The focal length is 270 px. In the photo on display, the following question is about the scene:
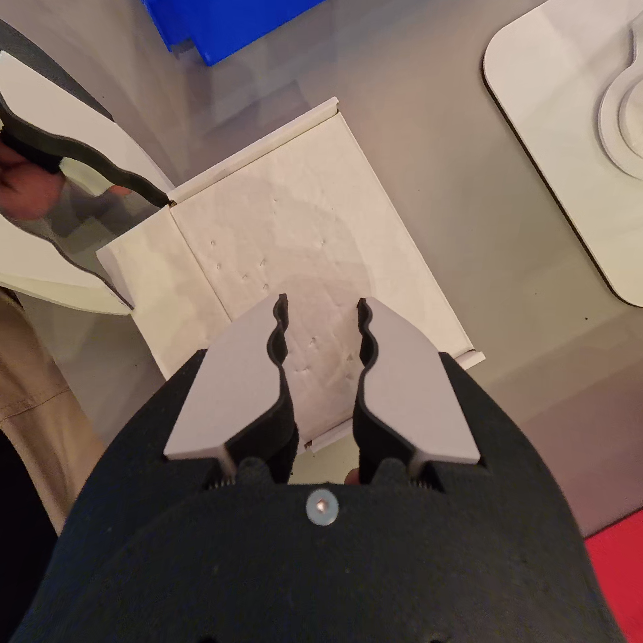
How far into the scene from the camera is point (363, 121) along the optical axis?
19.6 centimetres

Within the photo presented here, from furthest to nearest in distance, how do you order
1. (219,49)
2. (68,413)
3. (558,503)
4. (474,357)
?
1. (68,413)
2. (219,49)
3. (474,357)
4. (558,503)

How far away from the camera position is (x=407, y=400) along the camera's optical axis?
0.246 feet

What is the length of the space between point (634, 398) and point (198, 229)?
1.027ft

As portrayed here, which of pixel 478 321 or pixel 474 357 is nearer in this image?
pixel 474 357

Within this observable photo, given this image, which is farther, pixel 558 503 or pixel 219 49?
pixel 219 49

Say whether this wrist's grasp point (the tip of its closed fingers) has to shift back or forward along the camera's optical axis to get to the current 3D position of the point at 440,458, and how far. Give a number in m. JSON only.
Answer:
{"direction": "back", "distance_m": 0.082}

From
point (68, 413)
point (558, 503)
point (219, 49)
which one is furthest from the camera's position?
point (68, 413)

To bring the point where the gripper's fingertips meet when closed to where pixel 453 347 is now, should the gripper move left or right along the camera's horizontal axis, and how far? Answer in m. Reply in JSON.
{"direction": "right", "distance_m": 0.070}

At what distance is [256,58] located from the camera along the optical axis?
0.20m

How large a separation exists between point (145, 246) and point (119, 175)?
42 mm

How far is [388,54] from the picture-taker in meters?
0.20

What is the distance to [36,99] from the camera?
0.12 metres

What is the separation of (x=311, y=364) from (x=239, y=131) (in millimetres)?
178

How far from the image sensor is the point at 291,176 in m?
0.14

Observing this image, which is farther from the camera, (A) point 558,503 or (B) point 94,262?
(B) point 94,262

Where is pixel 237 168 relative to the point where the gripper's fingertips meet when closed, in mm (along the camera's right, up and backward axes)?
(-45, 72, -2)

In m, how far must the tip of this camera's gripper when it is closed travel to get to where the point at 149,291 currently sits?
0.09

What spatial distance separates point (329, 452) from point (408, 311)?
4.67 inches

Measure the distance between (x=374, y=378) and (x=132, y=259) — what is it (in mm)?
146

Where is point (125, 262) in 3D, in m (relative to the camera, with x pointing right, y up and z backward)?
(-0.107, 0.033, -0.148)

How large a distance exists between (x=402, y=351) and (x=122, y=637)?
0.08 m

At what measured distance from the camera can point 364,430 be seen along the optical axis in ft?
0.23

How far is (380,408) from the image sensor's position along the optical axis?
72mm

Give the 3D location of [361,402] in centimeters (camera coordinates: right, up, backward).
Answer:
(1.1, -2.2, -7.4)

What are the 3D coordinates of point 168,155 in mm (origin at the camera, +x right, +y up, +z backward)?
(-111, 120, -196)

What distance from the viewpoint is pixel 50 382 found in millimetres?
217
